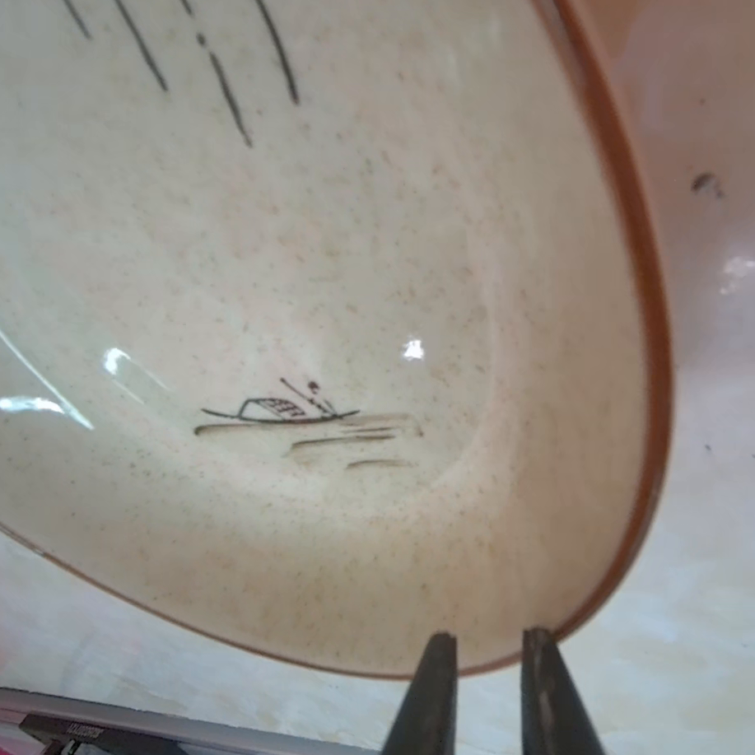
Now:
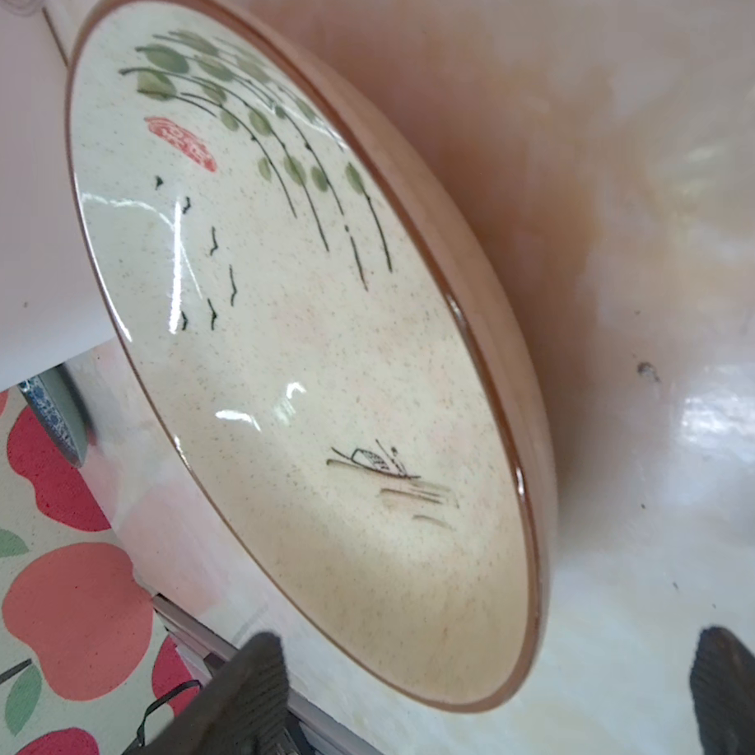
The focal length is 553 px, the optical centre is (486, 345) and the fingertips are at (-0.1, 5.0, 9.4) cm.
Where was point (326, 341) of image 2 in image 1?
[177, 249]
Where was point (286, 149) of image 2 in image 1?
out of view
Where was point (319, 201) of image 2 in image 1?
out of view
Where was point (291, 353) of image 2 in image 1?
[111, 284]
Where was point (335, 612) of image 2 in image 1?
[253, 615]
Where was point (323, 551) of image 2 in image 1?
[211, 547]
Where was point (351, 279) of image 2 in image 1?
[217, 133]
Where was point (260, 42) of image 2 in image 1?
out of view
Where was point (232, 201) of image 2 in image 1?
out of view
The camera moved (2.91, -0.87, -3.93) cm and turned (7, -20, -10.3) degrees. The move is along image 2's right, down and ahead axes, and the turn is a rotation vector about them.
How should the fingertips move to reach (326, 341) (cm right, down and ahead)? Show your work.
Same point in image 1: (177, 249)
Lens distortion: small
With the camera's turn undone = (177, 249) rotated by (-7, 20, 10.3) degrees = (412, 294)
Shift in x = 412 - 326 = 86 px
Pixels from centre = 412 - 486 = -74 px
Depth = (focal length · move right - pixels from centre · move ahead) / shift = (553 · 2.91 - (-74) · (-3.93)) / 86 = (1609.23 - 290.82) / 86 = 1318.41 / 86 = 15.3 cm
Right of the camera = (x - centre x) · depth / focal length = (326 - 486) · 15.3 / 553 = -4.4 cm
Down from the camera = (y - centre y) · depth / focal length = (341 - 345) · 15.3 / 553 = -0.1 cm
From the fingertips = (right, down, depth) - fingertips = (-4.4, -0.1, 15.3) - (-0.1, 5.0, 9.4) = (-4.3, -5.1, 5.9) cm
Is that point where the fingertips would close? no
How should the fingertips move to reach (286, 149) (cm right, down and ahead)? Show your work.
Same point in image 1: out of view, so can't triangulate
Depth ≈ 13.2 cm
Right of the camera ≈ -4.8 cm
Down from the camera ≈ -4.4 cm
From the fingertips = (right, down, depth) - fingertips = (-4.8, -4.4, 13.2) - (-0.1, 5.0, 9.4) = (-4.7, -9.4, 3.8) cm
Is that point where the fingertips would close? no
